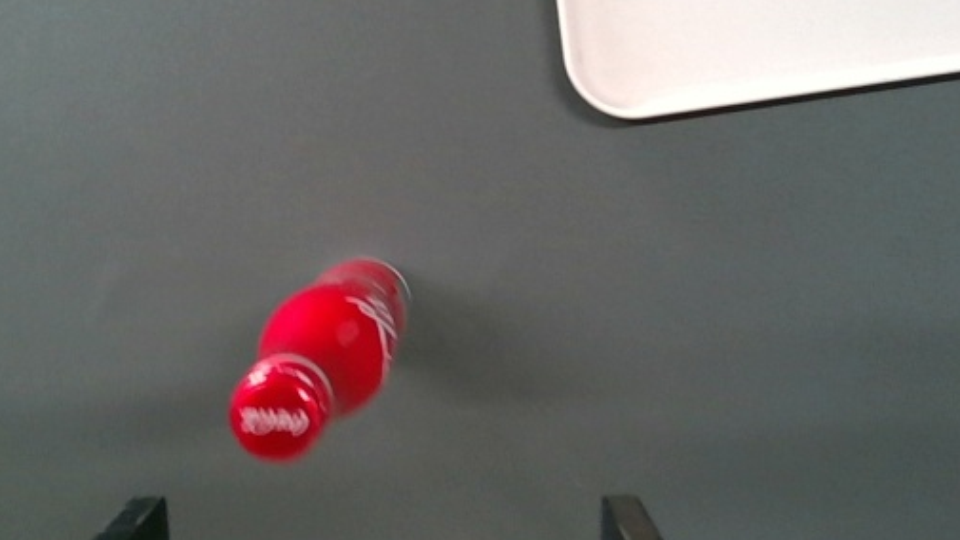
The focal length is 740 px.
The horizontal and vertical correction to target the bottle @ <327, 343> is 26 mm left and 7 mm up.
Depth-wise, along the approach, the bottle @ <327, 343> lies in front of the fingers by 116 mm.
